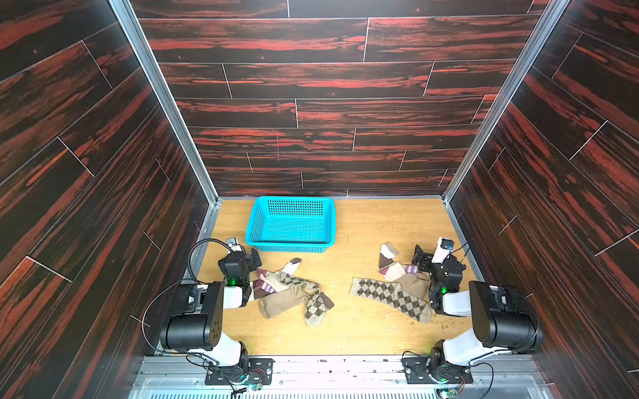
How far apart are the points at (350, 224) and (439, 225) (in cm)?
41.6
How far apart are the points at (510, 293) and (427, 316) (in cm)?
38.7
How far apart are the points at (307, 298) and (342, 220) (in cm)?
41.9
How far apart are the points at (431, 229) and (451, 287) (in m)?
0.422
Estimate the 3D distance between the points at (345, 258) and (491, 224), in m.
0.581
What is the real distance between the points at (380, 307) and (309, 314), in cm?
26.5
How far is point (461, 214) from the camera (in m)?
1.147
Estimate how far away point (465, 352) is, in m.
0.568
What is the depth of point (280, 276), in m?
0.909
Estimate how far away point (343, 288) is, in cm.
93.2
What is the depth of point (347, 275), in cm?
95.3
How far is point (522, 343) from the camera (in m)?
0.448
